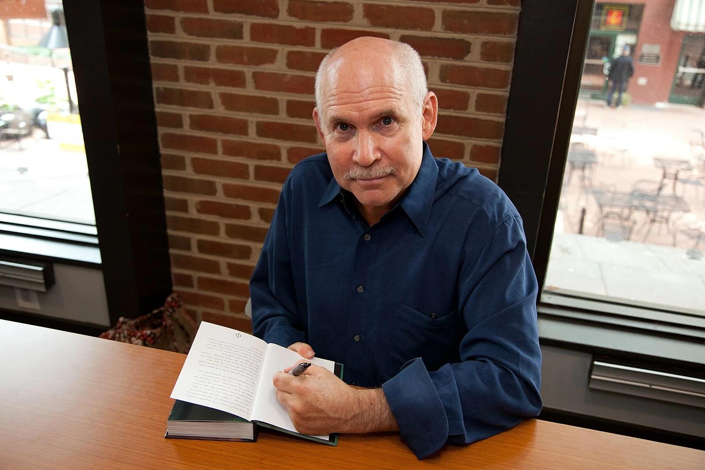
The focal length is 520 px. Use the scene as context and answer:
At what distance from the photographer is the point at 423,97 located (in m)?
1.23

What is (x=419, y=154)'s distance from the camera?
1.23 meters

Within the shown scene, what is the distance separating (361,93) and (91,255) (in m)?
1.70

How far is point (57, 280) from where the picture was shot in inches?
92.4

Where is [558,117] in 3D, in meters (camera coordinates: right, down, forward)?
(0.68, -0.39, 1.71)

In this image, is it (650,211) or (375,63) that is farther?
(650,211)

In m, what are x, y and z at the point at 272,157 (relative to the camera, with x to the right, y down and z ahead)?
(-0.31, -0.30, 2.01)

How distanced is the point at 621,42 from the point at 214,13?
4.62 feet

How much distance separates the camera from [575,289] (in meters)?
1.99

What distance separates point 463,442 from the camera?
98cm

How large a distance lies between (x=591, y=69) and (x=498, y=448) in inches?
51.7

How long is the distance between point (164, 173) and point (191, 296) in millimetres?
566

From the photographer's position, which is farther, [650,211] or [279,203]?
[650,211]

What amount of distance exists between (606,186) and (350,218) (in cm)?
109

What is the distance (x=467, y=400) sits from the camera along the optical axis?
1004 mm

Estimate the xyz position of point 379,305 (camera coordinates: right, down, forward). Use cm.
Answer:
(7, 17, 126)

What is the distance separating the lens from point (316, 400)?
95cm

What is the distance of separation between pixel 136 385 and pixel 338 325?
50 cm

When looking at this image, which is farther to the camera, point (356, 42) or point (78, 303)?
point (78, 303)

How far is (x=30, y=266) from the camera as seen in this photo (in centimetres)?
230

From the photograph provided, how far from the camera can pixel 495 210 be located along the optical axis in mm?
1195

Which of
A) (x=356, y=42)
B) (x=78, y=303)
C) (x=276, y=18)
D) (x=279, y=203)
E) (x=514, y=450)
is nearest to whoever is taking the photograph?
(x=514, y=450)

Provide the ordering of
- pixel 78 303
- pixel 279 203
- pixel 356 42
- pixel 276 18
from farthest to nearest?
pixel 78 303 > pixel 276 18 > pixel 279 203 > pixel 356 42
